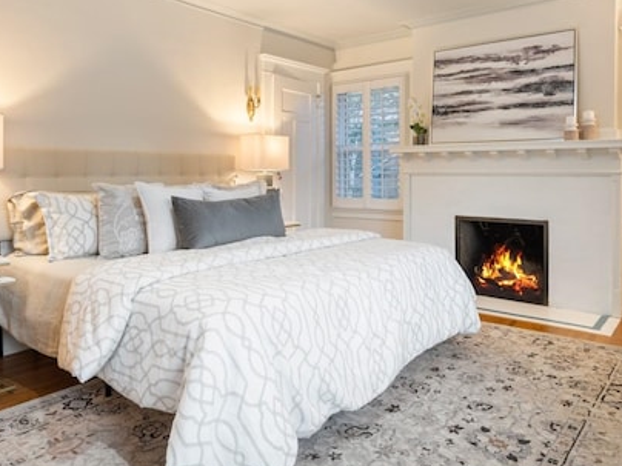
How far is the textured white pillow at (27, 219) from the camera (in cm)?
306.2
